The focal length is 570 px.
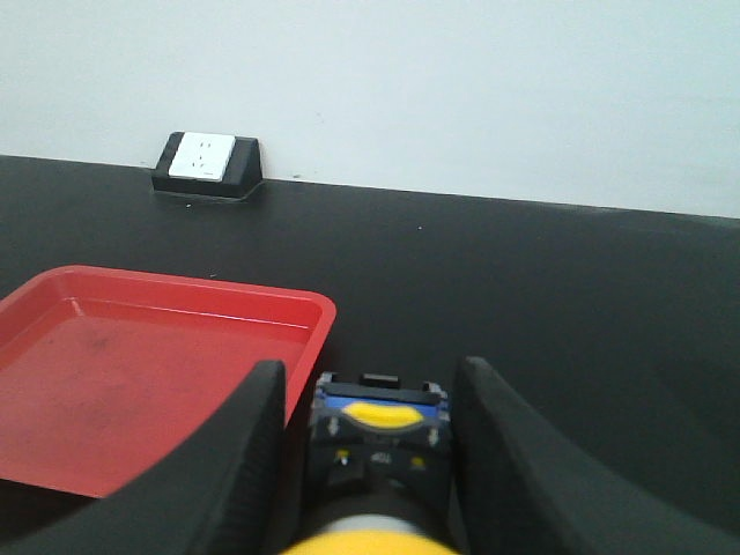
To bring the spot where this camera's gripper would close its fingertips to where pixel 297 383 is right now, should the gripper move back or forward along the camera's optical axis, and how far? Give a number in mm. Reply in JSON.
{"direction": "forward", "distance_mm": 349}

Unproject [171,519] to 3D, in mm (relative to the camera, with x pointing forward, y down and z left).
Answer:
(66, 30, 22)

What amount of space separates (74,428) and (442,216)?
1.736 feet

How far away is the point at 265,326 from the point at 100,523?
1.721 feet

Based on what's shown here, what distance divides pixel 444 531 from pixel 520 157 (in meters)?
0.799

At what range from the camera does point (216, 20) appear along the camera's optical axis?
839 mm

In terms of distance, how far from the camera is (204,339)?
568mm

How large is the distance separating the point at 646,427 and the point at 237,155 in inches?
26.45

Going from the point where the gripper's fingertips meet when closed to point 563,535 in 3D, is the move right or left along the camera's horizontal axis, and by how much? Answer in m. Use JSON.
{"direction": "right", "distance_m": 0.021}

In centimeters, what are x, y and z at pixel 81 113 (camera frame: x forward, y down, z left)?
(96.8, -24.5, 47.9)

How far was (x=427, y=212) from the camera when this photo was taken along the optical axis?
832 millimetres

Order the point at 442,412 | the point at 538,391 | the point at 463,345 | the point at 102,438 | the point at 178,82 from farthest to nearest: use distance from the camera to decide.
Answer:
1. the point at 178,82
2. the point at 463,345
3. the point at 538,391
4. the point at 102,438
5. the point at 442,412

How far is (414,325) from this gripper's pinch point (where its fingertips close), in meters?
0.474

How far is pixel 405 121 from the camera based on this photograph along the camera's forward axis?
0.851m

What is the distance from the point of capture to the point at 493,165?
0.855 m

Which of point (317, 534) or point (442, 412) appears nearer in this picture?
point (317, 534)

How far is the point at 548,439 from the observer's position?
8.9 cm

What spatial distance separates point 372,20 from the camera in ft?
2.591

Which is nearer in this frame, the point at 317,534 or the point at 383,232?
the point at 317,534

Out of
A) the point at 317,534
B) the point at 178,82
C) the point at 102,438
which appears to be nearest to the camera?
the point at 317,534

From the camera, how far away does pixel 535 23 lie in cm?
74.8

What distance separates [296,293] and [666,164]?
22.05 inches

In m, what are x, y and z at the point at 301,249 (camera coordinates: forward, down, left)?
(0.733, -0.013, 0.085)

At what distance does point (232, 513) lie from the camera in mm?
66

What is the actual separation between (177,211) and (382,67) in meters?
0.360

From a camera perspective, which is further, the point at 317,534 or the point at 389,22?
the point at 389,22

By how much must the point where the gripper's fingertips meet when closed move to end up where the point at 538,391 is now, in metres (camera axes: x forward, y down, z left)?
(0.386, 0.086, -0.150)
